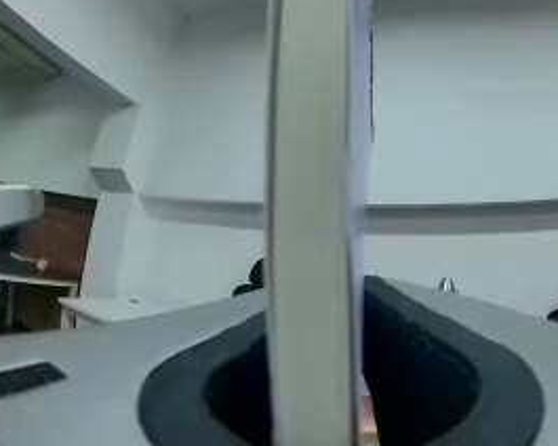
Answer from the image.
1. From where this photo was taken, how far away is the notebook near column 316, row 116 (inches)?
2.4 in
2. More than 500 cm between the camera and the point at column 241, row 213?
nope
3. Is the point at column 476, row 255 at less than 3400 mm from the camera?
yep
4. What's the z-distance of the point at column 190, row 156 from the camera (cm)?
230.6 cm
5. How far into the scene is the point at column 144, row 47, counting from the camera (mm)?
2289 mm
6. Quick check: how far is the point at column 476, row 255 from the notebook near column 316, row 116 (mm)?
1910 mm
